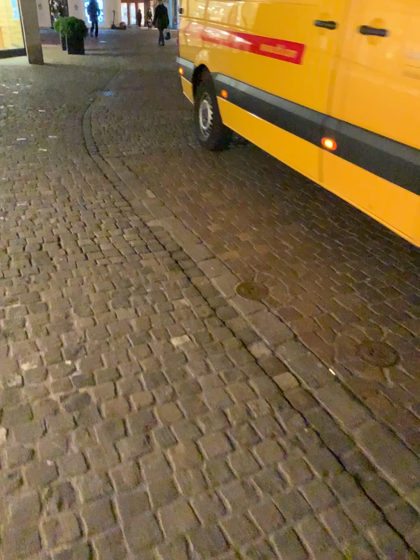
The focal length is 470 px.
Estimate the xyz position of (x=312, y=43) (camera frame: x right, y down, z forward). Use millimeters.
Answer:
(634, -1408, 2852)

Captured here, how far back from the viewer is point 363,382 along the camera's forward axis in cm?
192

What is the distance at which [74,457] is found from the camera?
5.02 ft

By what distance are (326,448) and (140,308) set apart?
1.12 metres

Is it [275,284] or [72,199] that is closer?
[275,284]

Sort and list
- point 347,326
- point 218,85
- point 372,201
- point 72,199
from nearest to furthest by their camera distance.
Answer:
point 347,326 < point 372,201 < point 72,199 < point 218,85

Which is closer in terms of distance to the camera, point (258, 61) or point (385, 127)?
point (385, 127)

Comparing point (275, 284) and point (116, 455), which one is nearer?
point (116, 455)

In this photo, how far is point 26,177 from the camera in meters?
4.05

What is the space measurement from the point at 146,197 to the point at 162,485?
2658mm

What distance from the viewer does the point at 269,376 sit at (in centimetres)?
194

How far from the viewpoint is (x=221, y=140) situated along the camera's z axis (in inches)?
191

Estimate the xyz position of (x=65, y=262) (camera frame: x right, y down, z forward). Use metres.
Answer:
(-0.83, -0.07, 2.70)

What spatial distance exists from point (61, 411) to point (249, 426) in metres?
0.69

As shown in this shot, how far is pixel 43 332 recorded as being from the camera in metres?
2.11

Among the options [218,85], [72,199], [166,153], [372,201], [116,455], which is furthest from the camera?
[166,153]

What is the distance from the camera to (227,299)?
8.03 feet

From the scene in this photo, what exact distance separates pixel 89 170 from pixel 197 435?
127 inches

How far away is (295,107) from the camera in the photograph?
313 centimetres

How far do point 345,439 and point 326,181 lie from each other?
1.79 m

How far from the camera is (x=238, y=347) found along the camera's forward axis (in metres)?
2.11

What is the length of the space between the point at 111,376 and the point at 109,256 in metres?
1.09

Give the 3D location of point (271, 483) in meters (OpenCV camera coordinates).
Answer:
(0.20, 0.67, 1.48)
